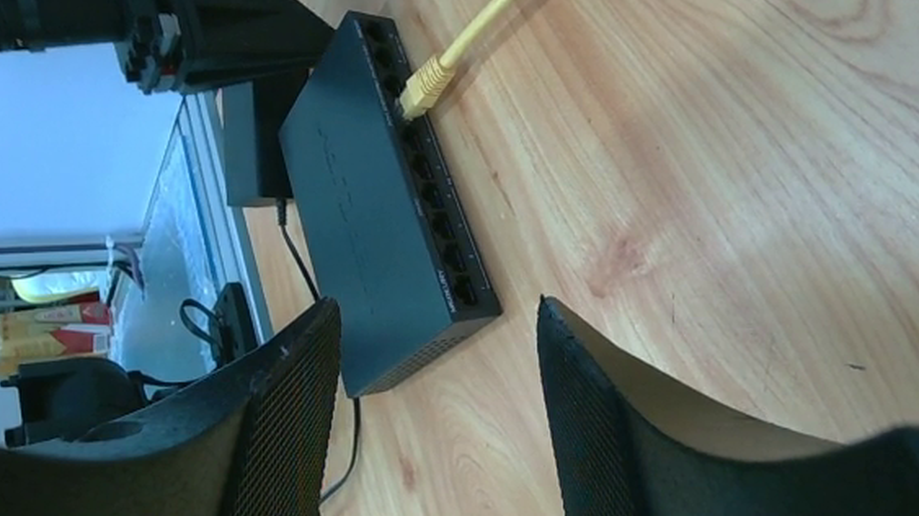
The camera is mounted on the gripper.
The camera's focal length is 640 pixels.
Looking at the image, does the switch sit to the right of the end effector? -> No.
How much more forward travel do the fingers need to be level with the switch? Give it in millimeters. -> Close to 111 mm.
